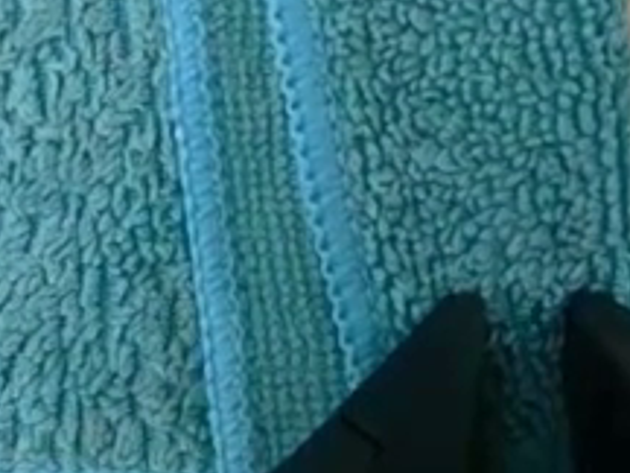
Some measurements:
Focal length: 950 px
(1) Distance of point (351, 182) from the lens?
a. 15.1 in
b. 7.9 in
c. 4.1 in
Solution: c
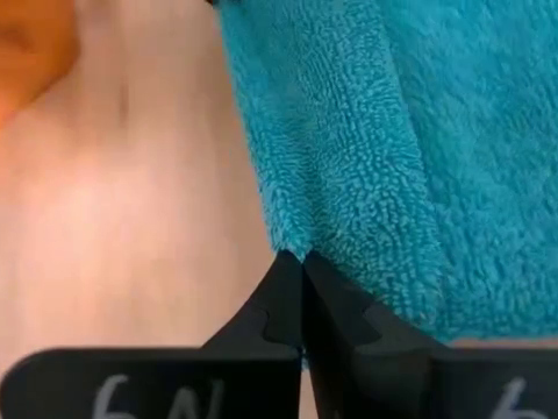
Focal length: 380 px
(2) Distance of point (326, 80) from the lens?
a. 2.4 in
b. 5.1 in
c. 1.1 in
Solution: b
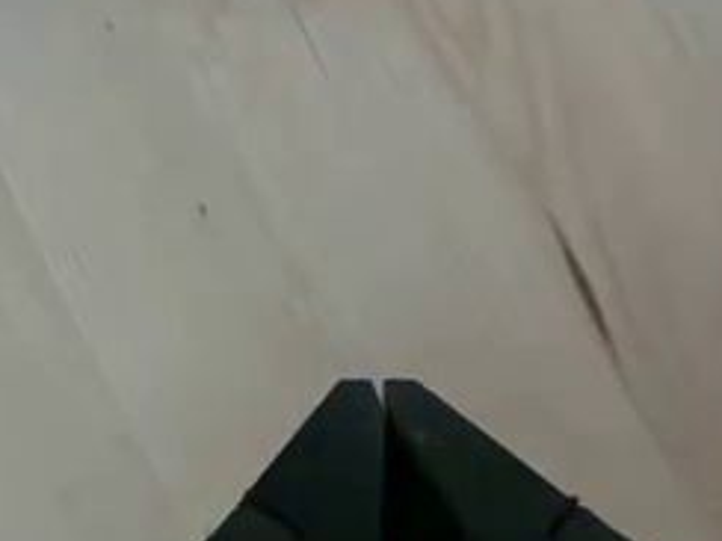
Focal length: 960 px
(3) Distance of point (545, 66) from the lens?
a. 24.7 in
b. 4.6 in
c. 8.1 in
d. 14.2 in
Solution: c
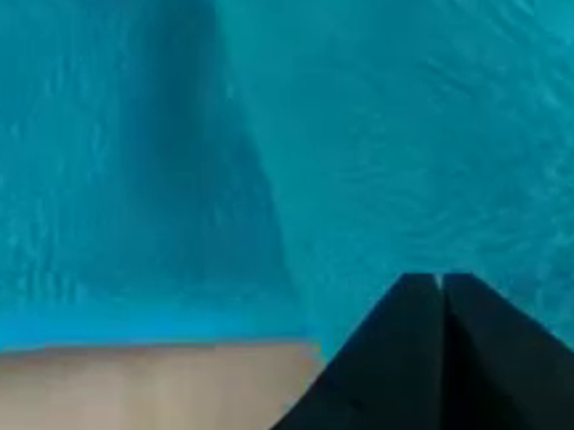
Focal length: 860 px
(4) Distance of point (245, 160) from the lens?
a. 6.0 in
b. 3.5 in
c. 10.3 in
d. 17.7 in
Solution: a
